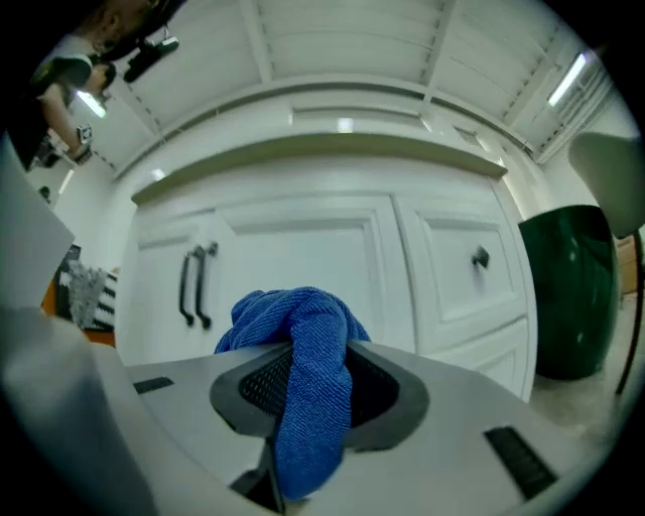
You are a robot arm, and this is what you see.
Q: Find the real distance, not the image one, between the cabinet door @ (301, 252) and the point at (337, 280). In millimeters, please. Number only.
A: 58
Q: Depth estimate for the cabinet door @ (301, 252), please. In millimeters, please. Number only.
A: 195
Q: What is the true 3D distance from the point at (223, 170) to the blue cloth @ (301, 373) in millimeters? Number only.
A: 345
Q: If I'm looking through this camera, how far away is the blue cloth @ (301, 373) in millimeters? Number only.
A: 75
